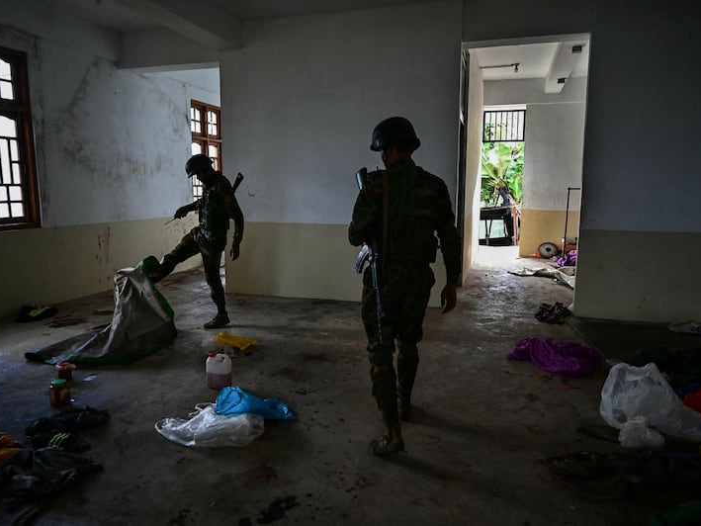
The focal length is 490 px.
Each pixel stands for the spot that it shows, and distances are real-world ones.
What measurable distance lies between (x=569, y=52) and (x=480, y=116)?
2.14 meters

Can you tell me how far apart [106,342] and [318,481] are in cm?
232

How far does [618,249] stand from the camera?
497 centimetres

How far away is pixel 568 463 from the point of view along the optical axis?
229cm

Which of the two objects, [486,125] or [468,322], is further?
[486,125]

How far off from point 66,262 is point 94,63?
244cm

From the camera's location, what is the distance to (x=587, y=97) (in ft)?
16.0

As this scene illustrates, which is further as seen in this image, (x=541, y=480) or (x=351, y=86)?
(x=351, y=86)

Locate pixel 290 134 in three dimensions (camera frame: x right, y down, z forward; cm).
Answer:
(-71, -151, 577)

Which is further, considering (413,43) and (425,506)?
(413,43)

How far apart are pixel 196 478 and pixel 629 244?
455 cm

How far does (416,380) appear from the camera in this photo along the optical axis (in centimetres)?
339

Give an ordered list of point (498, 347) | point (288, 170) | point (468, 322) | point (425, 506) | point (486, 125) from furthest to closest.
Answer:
point (486, 125) > point (288, 170) > point (468, 322) > point (498, 347) > point (425, 506)

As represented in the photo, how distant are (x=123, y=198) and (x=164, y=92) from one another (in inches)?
71.8

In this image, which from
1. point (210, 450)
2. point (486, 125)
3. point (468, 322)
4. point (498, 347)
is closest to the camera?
point (210, 450)

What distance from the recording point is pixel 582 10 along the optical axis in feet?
15.9

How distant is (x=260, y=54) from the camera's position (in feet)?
18.8

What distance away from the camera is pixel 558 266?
318 inches

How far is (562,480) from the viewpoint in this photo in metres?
2.25

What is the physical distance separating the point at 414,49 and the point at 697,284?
3652 mm

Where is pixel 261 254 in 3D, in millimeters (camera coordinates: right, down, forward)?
(-1105, -104, 6070)

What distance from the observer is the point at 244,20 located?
225 inches

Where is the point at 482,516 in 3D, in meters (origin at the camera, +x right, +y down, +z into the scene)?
(0.53, 1.02, 2.00)
